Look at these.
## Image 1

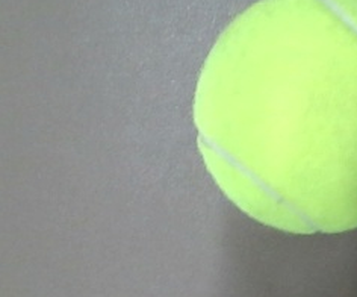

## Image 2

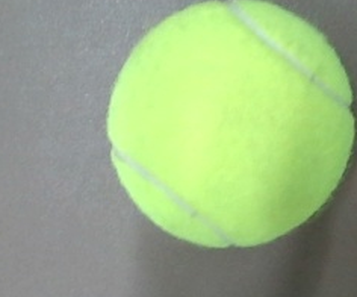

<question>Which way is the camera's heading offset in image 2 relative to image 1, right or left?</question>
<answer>right</answer>
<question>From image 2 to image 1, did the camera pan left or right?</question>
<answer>left</answer>
